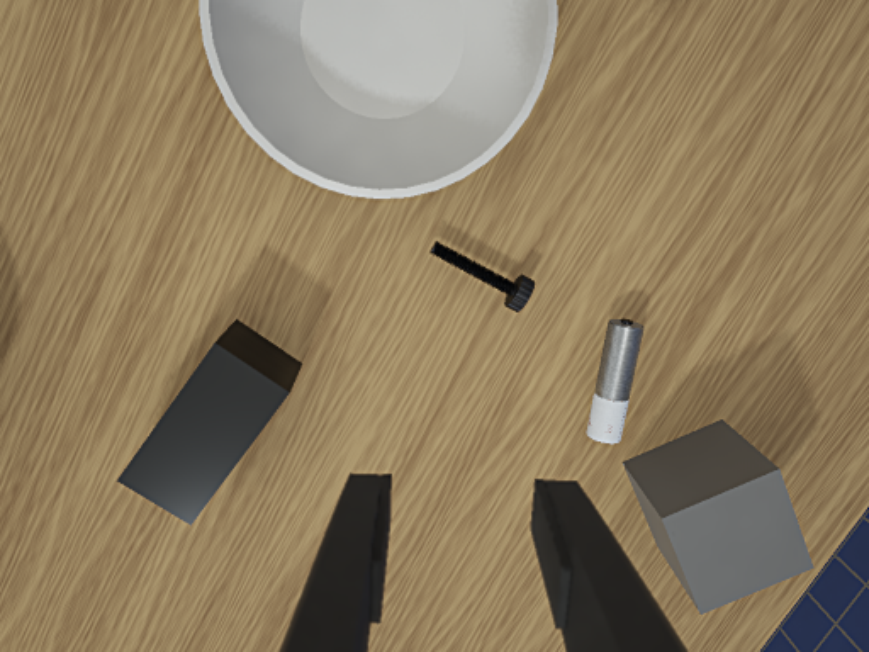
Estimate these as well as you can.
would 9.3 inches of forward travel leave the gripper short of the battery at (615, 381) no
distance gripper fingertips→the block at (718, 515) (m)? 0.150 metres from the fingertips.
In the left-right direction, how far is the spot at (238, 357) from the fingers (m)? Something like 0.076 metres to the left.
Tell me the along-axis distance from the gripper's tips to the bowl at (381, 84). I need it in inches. 5.2 inches ahead.
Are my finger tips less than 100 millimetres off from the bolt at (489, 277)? no
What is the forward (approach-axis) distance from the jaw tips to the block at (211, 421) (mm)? About 98 millimetres, forward only.
